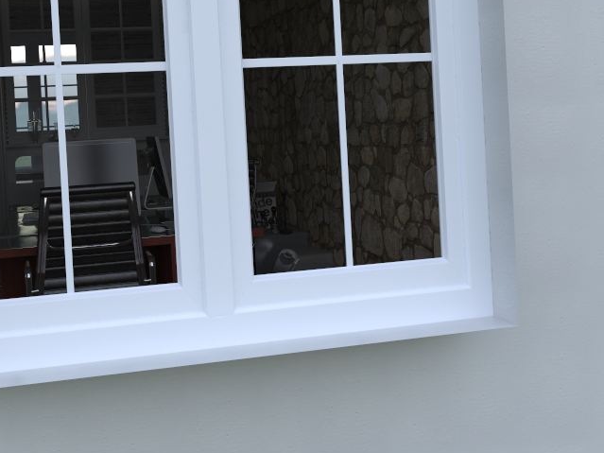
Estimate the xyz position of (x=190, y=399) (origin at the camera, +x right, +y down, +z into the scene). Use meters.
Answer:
(-0.30, 0.46, 2.29)

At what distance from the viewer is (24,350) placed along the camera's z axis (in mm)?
2010

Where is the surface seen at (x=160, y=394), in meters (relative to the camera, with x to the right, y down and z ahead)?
(-0.38, 0.45, 2.26)

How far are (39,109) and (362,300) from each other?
609 centimetres

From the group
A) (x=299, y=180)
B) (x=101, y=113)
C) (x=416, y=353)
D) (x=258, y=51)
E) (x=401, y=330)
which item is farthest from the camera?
(x=101, y=113)

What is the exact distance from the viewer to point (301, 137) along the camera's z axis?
6.16 m

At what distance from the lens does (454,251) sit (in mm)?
2344

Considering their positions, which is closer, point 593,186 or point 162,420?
point 162,420

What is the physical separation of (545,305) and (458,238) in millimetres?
429

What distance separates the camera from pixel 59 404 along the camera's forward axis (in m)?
2.18

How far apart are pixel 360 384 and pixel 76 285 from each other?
5.99 feet

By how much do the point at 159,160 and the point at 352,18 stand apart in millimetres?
1526

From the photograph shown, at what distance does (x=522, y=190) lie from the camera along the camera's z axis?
2.53 metres

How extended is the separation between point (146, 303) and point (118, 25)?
6.18 metres

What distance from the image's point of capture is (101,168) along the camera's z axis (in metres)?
4.31

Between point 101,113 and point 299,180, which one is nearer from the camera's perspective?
point 299,180

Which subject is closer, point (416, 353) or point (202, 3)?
point (202, 3)

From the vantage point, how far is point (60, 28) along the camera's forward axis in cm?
759

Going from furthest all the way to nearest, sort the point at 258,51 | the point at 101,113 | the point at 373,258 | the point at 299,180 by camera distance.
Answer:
the point at 101,113
the point at 258,51
the point at 299,180
the point at 373,258

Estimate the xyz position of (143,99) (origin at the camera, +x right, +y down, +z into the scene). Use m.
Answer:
(-1.52, -1.21, 7.90)

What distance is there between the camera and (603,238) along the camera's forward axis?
263 cm

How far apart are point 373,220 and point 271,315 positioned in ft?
9.22

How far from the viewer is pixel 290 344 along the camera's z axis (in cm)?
216
